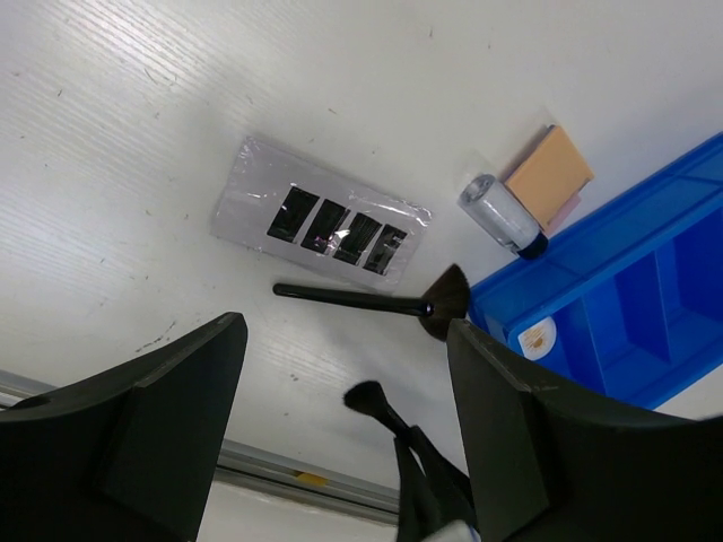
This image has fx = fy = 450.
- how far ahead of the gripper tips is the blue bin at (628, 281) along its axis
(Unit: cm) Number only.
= 21
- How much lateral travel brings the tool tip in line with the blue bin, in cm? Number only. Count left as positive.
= -29
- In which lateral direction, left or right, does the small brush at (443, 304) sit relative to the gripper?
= right
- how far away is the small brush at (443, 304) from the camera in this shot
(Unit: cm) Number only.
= 42
